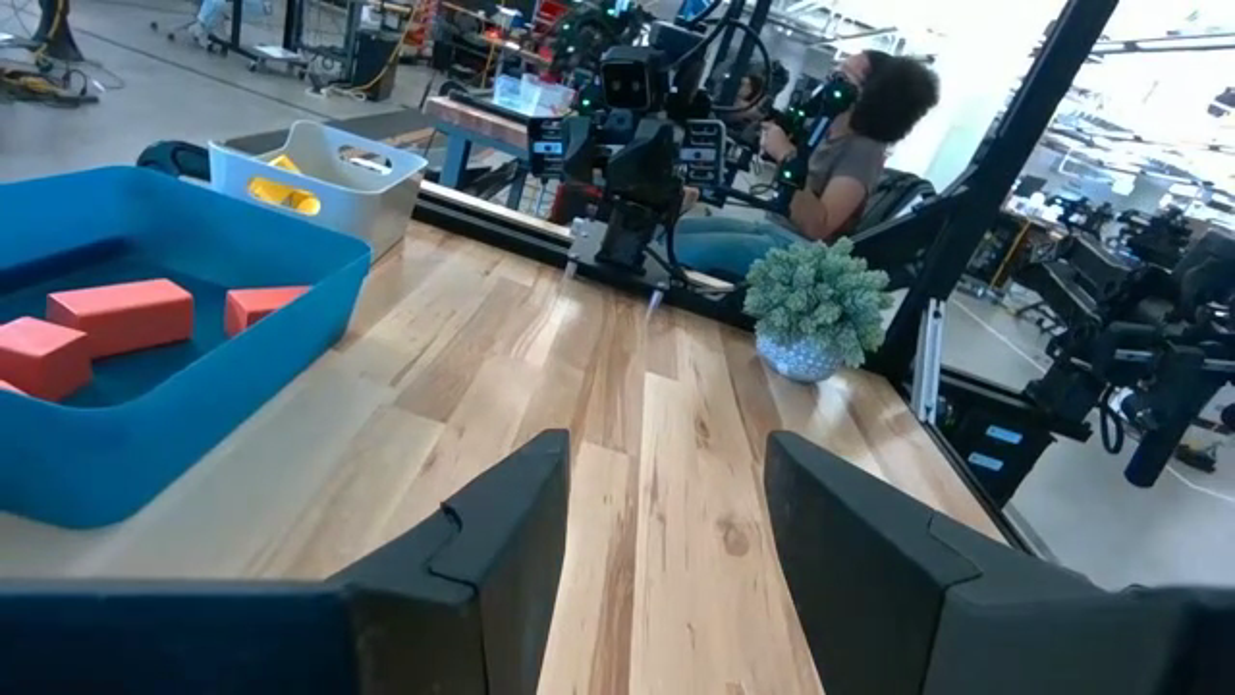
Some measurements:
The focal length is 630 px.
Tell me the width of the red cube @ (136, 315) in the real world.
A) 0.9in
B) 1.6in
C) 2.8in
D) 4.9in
B)
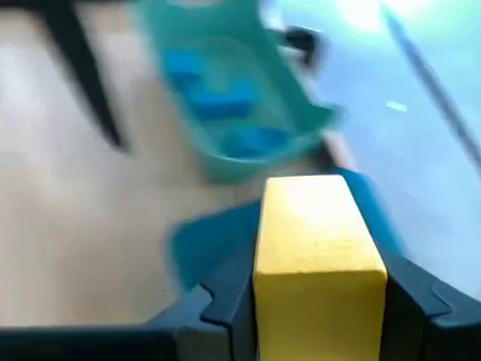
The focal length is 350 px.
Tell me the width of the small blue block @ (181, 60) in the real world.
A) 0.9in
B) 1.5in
B)
